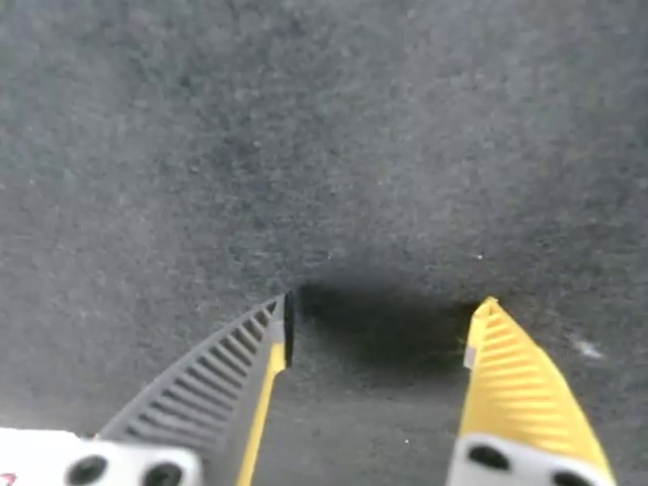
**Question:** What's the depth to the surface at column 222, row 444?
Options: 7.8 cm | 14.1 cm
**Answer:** 7.8 cm

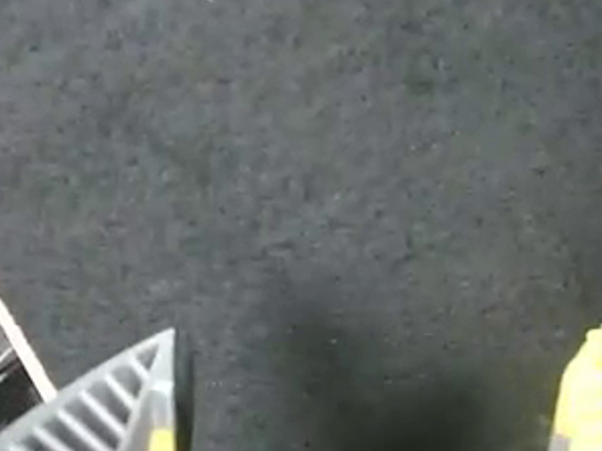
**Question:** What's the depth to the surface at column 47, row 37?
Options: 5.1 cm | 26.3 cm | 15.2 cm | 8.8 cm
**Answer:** 15.2 cm

